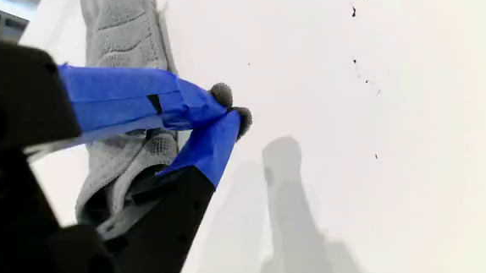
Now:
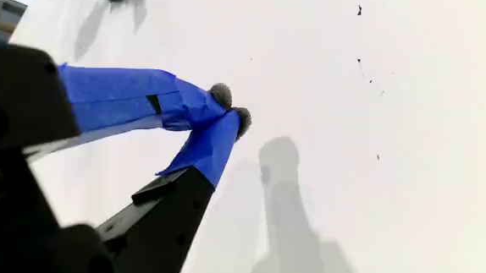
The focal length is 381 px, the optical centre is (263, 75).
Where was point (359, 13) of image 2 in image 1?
[353, 15]
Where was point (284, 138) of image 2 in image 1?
[287, 137]
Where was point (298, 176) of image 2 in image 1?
[300, 176]
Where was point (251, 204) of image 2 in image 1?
[256, 205]
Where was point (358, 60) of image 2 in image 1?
[354, 61]
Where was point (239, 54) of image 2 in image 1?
[239, 59]
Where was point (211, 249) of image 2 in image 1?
[218, 252]
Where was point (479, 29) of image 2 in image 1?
[469, 25]
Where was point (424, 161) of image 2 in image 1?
[421, 155]
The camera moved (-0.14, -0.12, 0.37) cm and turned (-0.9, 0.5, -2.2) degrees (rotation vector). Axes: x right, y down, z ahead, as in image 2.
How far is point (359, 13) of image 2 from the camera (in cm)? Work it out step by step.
Same point in image 1: (353, 15)
Lens distortion: small
With the camera's turn undone = (353, 15) rotated by (0.9, -0.5, 2.2) degrees = (352, 12)
Parallax in x = 352 − 359 = -7 px, too small to triangulate
Depth by eye ≈ 14.4 cm
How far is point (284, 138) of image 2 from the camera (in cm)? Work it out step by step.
Same point in image 1: (287, 137)
Lens distortion: small
With the camera's turn undone = (287, 137) rotated by (0.9, -0.5, 2.2) degrees = (281, 132)
Parallax in y = 132 − 138 = -6 px, too small to triangulate
Depth by eye ≈ 15.3 cm
